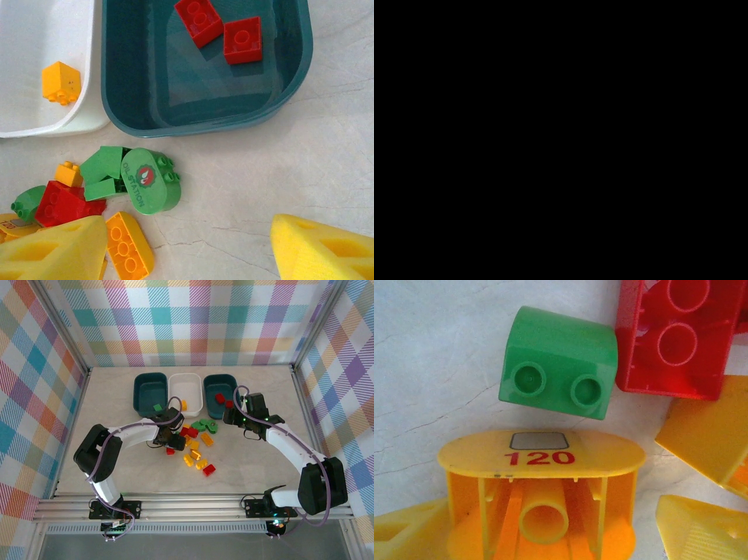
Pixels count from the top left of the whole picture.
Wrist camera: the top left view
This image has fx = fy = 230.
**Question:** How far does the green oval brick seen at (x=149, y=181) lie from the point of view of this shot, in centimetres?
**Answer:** ~20.7cm

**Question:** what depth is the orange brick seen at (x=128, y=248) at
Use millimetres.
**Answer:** ~214mm

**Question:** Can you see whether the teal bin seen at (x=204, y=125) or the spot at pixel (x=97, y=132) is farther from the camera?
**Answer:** the spot at pixel (x=97, y=132)

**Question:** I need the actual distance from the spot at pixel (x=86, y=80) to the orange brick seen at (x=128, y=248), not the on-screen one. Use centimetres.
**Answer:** ~16.1cm

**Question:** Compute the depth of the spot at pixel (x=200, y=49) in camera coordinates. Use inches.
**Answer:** ~9.4in

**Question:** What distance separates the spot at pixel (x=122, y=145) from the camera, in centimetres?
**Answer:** ~26.3cm

